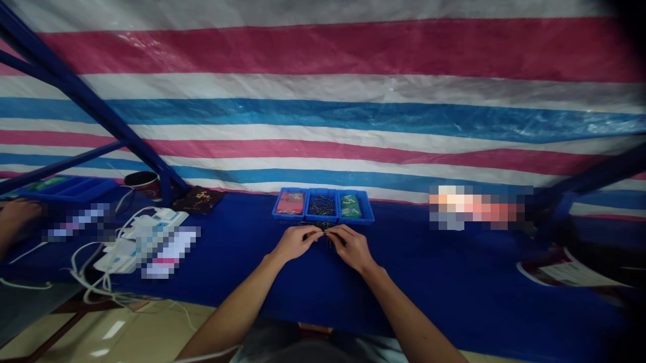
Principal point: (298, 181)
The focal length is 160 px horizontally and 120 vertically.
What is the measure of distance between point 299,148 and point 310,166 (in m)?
0.084

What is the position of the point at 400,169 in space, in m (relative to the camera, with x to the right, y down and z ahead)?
(0.309, -0.047, 0.479)

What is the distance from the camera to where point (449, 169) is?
446 mm

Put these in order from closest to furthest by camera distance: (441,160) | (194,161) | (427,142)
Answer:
1. (427,142)
2. (441,160)
3. (194,161)

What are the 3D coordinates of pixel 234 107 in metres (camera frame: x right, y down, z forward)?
(-0.159, -0.239, 0.386)

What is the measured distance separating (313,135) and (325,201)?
0.290 meters

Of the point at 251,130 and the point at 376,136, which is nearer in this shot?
the point at 376,136

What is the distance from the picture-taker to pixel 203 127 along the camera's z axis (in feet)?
1.389

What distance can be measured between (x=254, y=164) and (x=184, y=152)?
0.215m

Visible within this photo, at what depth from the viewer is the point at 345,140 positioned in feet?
1.362

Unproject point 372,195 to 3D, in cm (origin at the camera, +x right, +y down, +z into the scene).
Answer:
(25.9, 6.9, 55.4)

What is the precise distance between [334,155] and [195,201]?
569 millimetres

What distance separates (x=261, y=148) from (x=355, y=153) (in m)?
0.278

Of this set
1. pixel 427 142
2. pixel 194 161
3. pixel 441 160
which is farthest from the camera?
pixel 194 161

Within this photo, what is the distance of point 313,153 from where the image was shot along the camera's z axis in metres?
0.478

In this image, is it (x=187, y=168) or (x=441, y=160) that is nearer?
(x=441, y=160)

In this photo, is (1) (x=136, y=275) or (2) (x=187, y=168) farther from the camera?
(2) (x=187, y=168)

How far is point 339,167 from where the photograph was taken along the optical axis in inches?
20.05

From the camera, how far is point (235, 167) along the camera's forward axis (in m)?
0.512

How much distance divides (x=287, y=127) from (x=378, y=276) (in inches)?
19.54

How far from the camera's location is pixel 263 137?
0.447 metres

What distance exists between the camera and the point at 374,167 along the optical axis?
0.490m

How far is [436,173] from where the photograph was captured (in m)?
0.461
